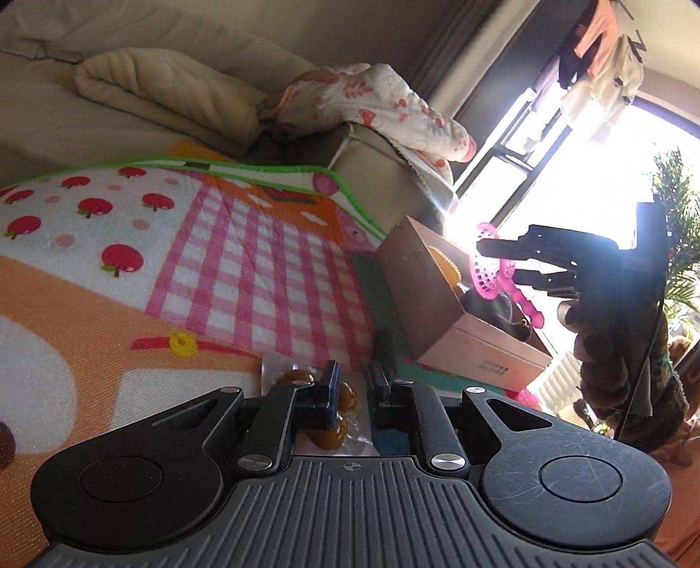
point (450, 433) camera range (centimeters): 7
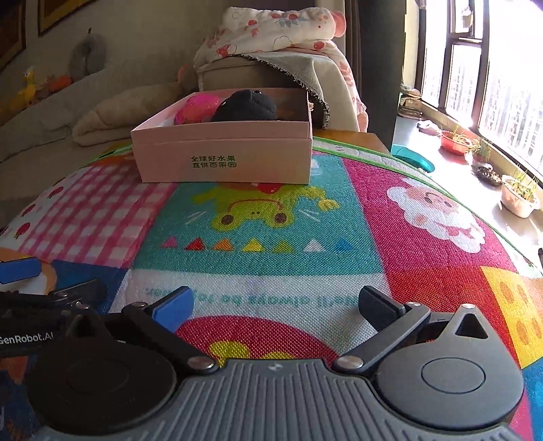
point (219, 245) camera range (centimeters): 19
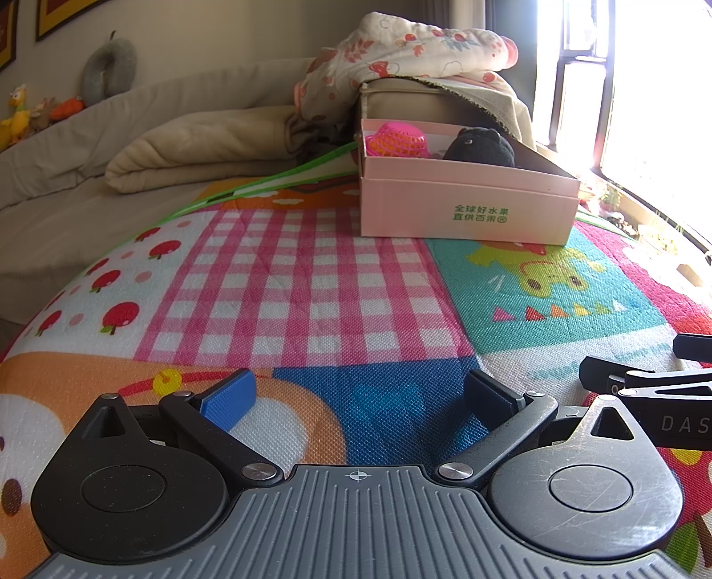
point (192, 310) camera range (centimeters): 20
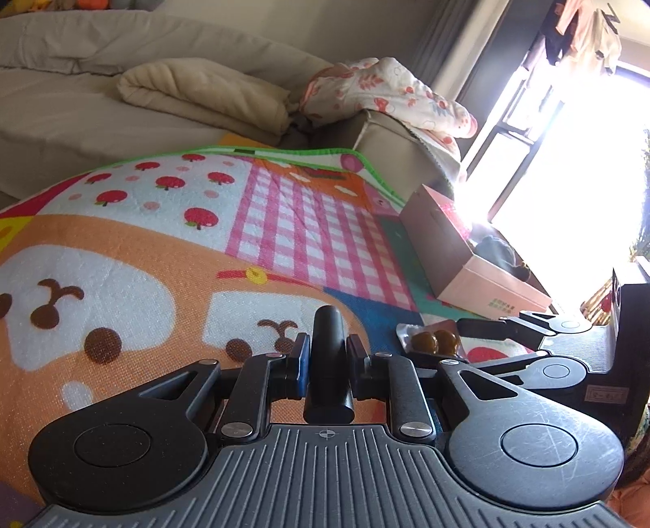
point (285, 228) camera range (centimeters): 30
